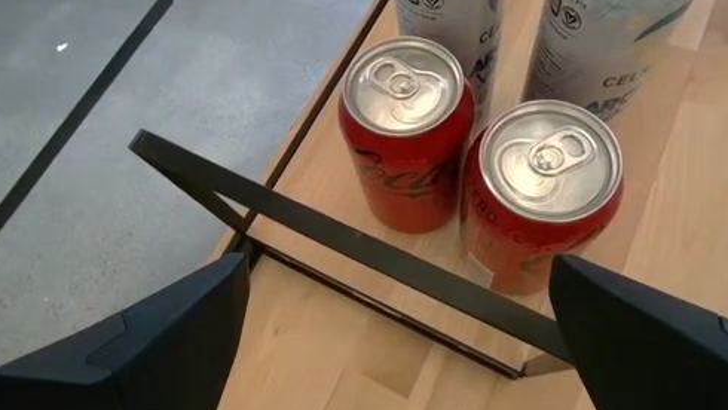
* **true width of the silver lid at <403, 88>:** 5.3 cm
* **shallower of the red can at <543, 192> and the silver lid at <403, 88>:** the red can
